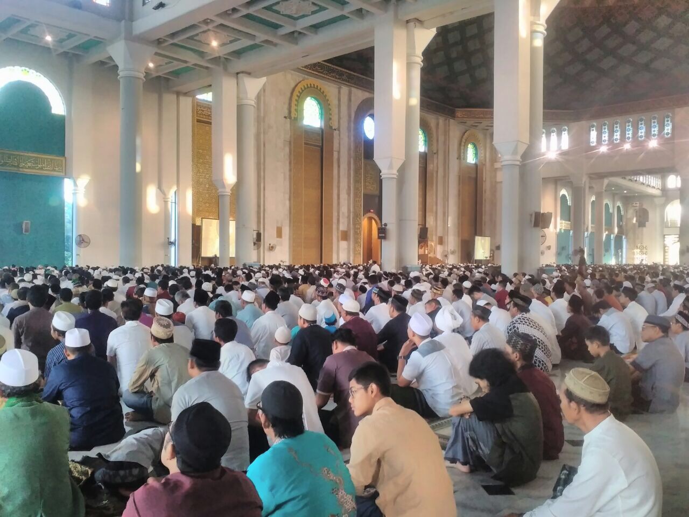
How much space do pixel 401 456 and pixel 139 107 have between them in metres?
12.4

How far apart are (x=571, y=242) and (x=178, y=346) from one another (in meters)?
24.7

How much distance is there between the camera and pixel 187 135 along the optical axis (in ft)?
54.0

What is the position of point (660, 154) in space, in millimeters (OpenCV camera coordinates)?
(11264, -3691, 20750)

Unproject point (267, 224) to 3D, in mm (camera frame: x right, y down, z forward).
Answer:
(-2230, -978, 16938)

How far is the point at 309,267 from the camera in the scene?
12938 mm

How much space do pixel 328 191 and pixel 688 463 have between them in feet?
52.2

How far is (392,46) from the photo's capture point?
38.2 ft

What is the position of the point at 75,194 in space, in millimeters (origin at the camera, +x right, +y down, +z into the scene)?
(-6684, -1583, 14453)

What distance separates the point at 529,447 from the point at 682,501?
2.47 feet

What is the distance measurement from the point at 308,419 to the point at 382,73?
10008 millimetres

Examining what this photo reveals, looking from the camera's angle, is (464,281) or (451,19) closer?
(464,281)

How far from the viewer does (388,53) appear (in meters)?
11.7

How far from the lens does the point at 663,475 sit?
125 inches

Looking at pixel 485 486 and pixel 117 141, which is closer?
pixel 485 486

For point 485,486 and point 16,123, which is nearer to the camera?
point 485,486

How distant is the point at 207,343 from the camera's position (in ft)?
8.96

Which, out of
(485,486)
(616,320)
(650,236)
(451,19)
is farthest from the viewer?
(650,236)

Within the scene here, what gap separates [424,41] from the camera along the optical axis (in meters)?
12.4

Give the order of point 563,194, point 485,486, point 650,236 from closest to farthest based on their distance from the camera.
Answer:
1. point 485,486
2. point 563,194
3. point 650,236

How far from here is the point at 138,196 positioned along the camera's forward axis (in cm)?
1278

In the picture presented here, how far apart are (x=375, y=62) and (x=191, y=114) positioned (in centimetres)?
684

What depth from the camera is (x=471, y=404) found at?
2889 mm
